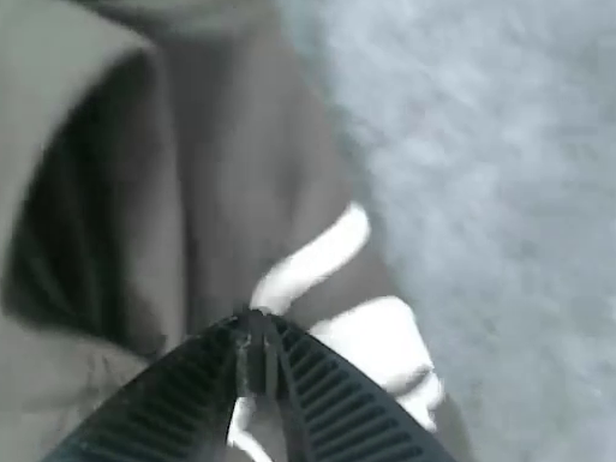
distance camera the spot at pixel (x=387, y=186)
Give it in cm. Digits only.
11.5
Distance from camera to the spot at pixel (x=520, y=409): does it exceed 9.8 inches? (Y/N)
N.
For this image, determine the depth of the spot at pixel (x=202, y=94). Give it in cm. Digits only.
10.4
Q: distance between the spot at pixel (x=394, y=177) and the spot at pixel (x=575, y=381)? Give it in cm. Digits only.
7.4
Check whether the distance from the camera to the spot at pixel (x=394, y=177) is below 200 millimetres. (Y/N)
Y.
